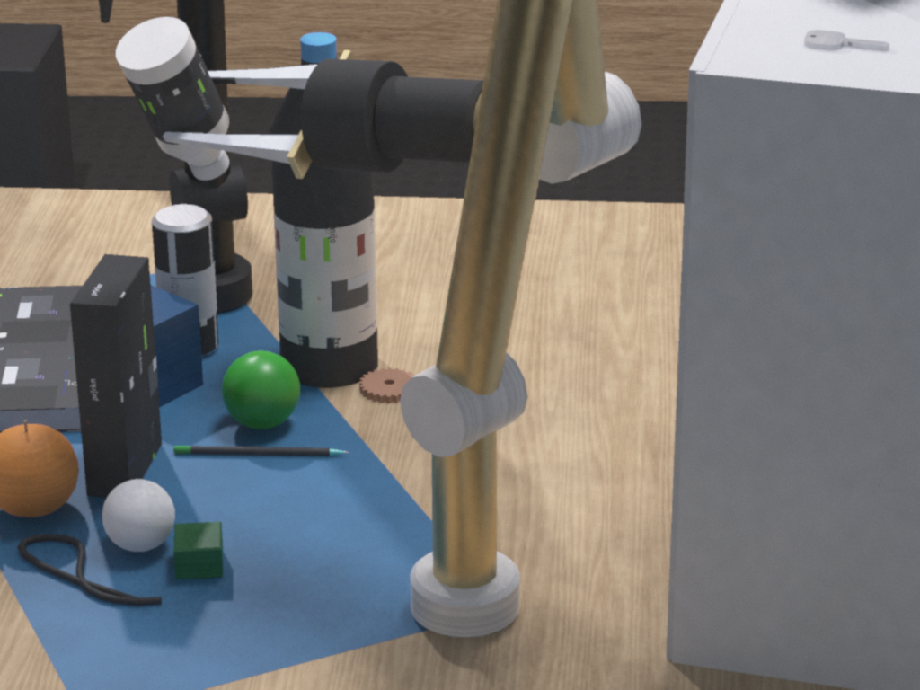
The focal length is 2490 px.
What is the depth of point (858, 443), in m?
1.709
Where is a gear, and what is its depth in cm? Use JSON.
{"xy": [384, 384], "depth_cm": 219.5}
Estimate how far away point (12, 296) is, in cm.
231.8
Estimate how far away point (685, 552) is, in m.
1.786
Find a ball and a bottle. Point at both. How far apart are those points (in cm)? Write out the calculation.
Ball: pixel (260, 390), depth ≈ 210.0 cm
Bottle: pixel (174, 90), depth ≈ 186.6 cm
Offset across the image ≈ 23.3 cm
Depth offset = 210.0 - 186.6 = 23.4 cm
Straight-line distance = √(offset across the image² + depth offset²) = √(23.3² + 23.4²) = 33.0 cm
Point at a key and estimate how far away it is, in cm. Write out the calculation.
Position in the image: (838, 40)
Opposite edges: (804, 37), (888, 46)
Span in pixels = √((888 - 804)² + (46 - 37)²) = 84 px
True span ≈ 5.6 cm
Distance = focal length · true span / span in pixels = 2490 · 5.6 / 84 = 166.0 cm
